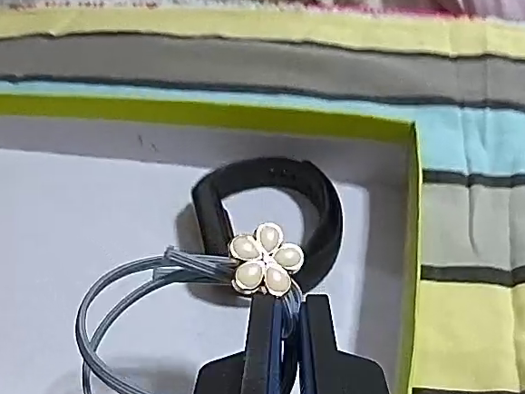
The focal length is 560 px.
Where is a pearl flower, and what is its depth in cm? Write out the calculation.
Location: (269, 261)
Endpoints: (237, 264), (304, 255)
Apparent size = √((304 − 237)² + (264 − 255)²) = 68 px
Actual size ≈ 1.7 cm
Distance from the camera = focal length × actual size ÷ apparent size = 560 × 1.7 ÷ 68 = 14.0 cm
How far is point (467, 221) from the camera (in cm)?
21.4
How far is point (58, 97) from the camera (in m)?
0.243
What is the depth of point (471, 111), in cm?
26.3
